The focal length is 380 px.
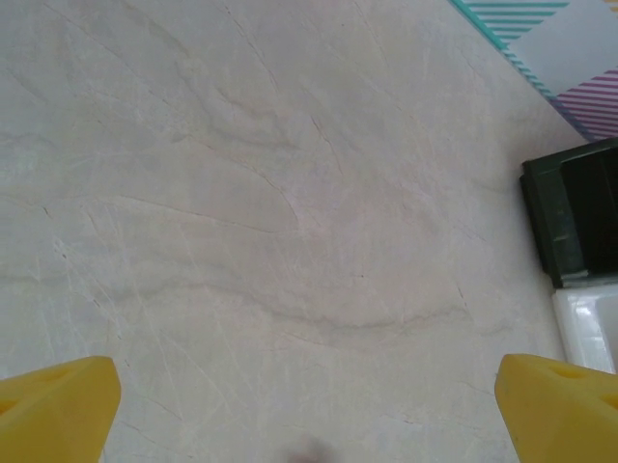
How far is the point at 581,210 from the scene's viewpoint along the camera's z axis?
1.105 ft

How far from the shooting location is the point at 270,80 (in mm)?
284

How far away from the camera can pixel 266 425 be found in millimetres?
247

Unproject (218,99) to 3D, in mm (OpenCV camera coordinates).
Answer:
(-60, -93, 265)

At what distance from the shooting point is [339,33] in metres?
0.316

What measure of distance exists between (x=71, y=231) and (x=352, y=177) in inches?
7.75

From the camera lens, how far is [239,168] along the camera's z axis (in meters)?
0.264

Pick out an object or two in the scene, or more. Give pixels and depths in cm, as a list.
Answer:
- black bin (578, 206): 33.7 cm
- white bin (589, 322): 31.7 cm

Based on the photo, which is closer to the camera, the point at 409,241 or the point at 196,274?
the point at 196,274

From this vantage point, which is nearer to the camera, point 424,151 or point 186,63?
point 186,63

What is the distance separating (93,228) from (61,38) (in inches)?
4.72

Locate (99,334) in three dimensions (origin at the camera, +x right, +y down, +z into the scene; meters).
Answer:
(-0.117, 0.059, 0.217)

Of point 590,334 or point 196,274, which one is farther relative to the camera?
point 590,334

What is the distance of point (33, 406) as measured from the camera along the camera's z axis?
0.066 meters

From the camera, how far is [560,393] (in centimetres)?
7.1

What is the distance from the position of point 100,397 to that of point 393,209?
26.2 cm

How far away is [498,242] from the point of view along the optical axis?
0.355 m

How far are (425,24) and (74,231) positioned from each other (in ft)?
1.143
